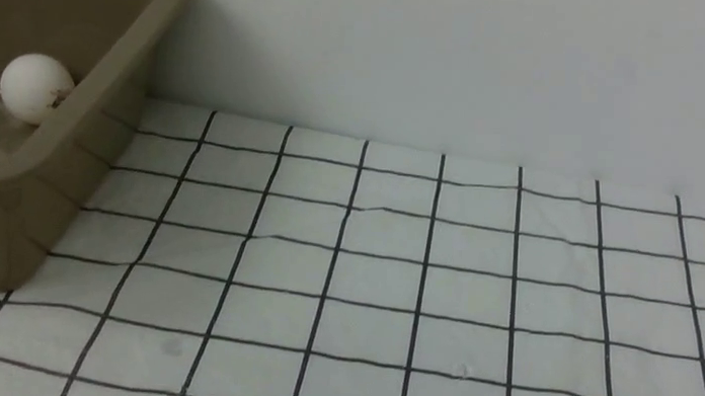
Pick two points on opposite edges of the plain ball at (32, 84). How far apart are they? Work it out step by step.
Real size ≈ 4.1 cm
Edge pixels: (8, 110), (57, 60)
Size in pixels = √((57 - 8)² + (110 - 60)²) = 70 px
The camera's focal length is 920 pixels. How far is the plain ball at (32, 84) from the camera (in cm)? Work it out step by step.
Distance from the camera = focal length · real size / size in pixels = 920 · 4.1 / 70 = 53.9 cm
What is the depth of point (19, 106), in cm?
54.2
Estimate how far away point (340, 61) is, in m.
0.55
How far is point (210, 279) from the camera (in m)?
0.47
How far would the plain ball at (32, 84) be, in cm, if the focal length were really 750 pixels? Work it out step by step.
Distance from the camera = focal length · real size / size in pixels = 750 · 4.1 / 70 = 43.9 cm
